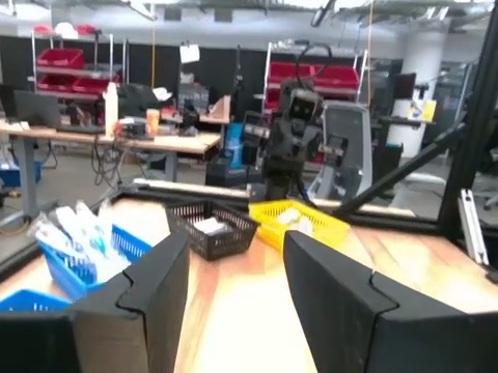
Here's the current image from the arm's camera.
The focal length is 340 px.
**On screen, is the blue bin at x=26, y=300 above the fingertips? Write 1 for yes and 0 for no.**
0.

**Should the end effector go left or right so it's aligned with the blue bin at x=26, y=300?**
Easy: left.

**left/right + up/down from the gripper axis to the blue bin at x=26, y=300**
Move the gripper 19.1 cm to the left and 16.1 cm down.

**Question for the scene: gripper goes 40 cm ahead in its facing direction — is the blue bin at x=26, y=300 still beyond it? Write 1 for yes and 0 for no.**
0

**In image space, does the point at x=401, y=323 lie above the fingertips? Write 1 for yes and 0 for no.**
0.

